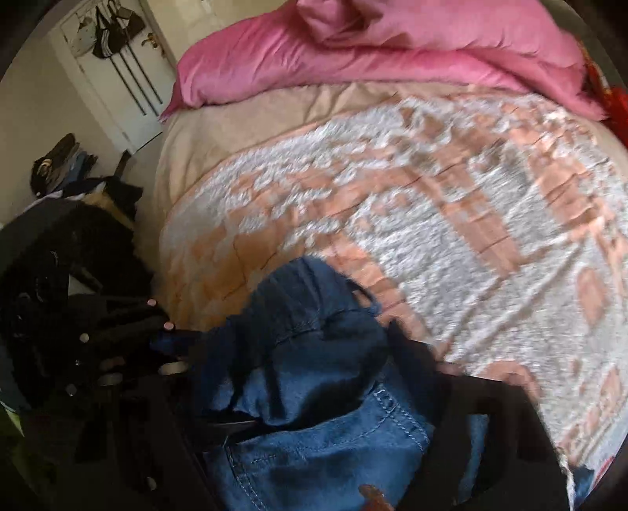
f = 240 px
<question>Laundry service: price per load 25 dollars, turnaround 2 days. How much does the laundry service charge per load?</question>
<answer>25 dollars</answer>
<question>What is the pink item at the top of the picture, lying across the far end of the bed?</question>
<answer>It is a bunched-up pink duvet or blanket.</answer>
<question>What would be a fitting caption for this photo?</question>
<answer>A gripper holds blue denim clothing in front of a bed with a patterned cover.</answer>
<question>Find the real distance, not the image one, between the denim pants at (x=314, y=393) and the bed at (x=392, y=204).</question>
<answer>about 0.142 meters</answer>
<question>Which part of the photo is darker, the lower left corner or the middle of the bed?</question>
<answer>The lower left corner is much darker.</answer>
